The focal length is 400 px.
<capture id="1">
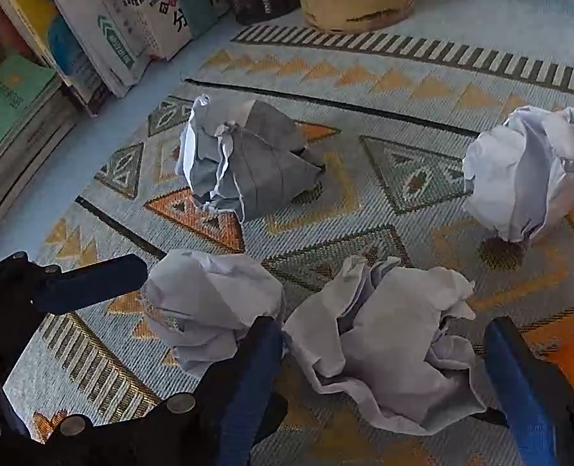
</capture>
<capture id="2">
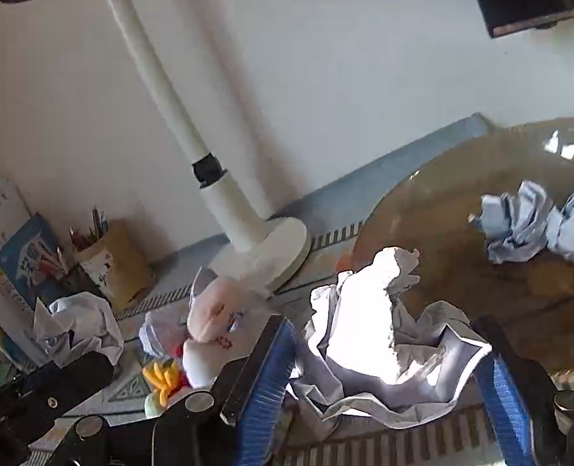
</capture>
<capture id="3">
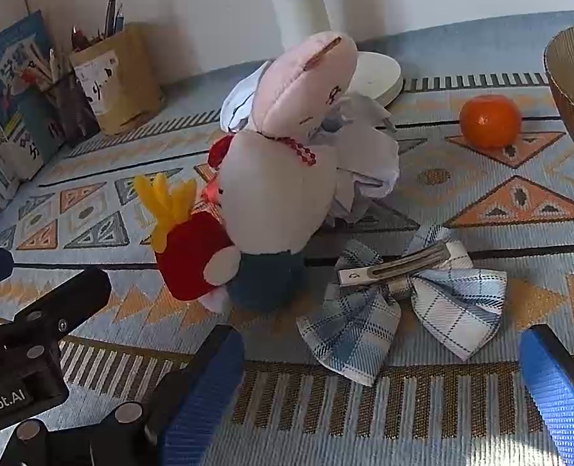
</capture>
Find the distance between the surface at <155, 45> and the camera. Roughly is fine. I'd say 46 centimetres.
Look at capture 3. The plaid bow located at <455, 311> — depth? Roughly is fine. Somewhere near 14 centimetres.
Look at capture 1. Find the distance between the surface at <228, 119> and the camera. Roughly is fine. Roughly 17 centimetres from the viewpoint.
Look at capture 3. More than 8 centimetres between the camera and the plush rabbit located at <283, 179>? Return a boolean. True
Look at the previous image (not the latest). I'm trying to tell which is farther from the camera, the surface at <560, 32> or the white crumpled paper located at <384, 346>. That's the surface at <560, 32>.
